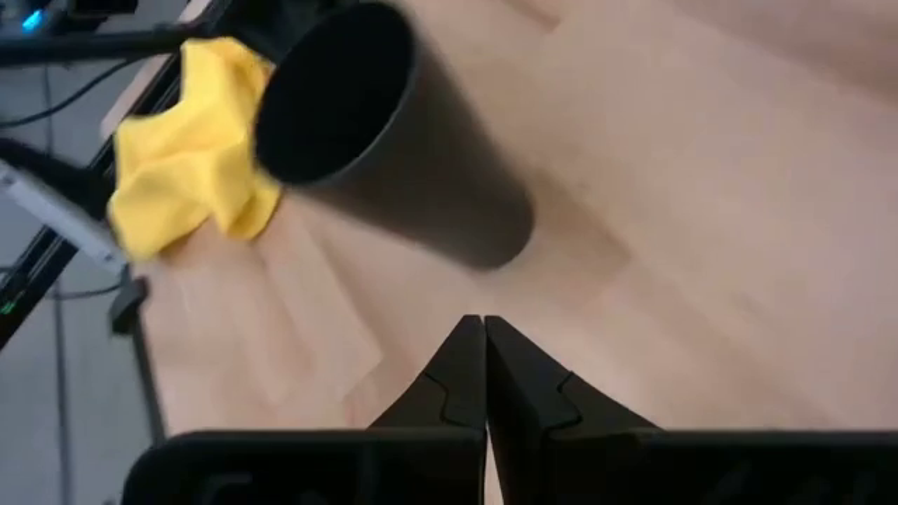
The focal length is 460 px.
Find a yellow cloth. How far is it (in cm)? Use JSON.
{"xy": [191, 177], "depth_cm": 38.7}
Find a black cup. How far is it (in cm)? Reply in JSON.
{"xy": [459, 209], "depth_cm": 19.0}
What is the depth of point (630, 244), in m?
0.221
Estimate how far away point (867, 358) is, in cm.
16.6
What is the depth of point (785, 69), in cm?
20.9
